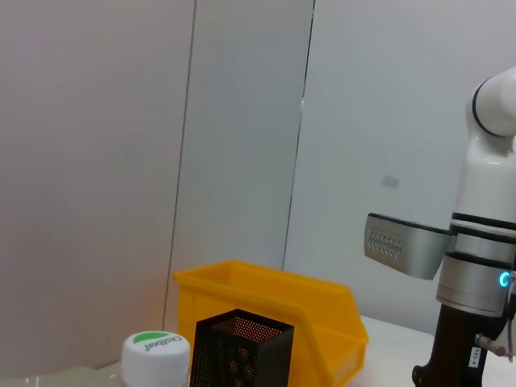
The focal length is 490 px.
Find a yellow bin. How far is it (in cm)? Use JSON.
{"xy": [274, 302], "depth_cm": 54.2}
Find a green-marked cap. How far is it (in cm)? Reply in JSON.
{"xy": [156, 355], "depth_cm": 22.5}
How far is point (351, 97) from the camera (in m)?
1.002
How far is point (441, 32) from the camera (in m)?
0.931
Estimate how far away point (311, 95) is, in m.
1.035
